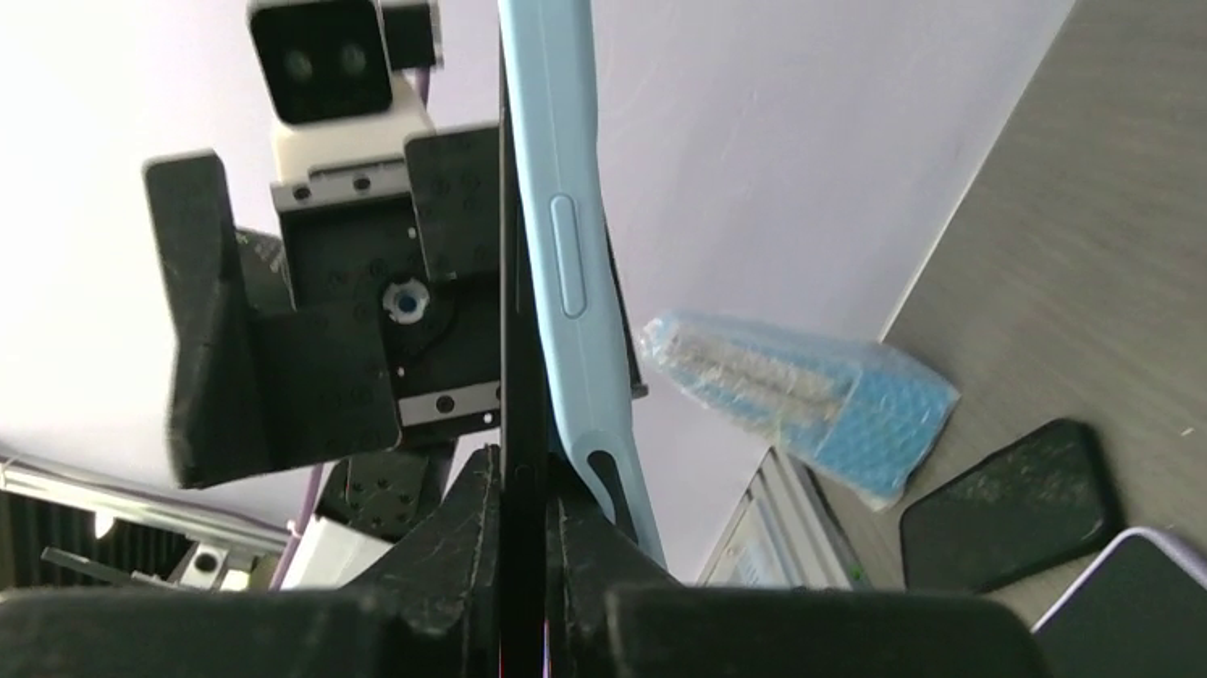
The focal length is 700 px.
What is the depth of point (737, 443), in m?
0.76
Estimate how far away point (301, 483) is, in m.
0.80
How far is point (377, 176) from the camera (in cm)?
23.6
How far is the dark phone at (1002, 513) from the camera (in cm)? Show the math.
Physical size ~ 7.4 cm
Opposite edges: (982, 461), (1026, 574)
Apparent size = sqrt((1026 - 982)**2 + (574 - 461)**2) = 121 px
Distance = focal length * physical size / apparent size = 700 * 7.4 / 121 = 42.8 cm
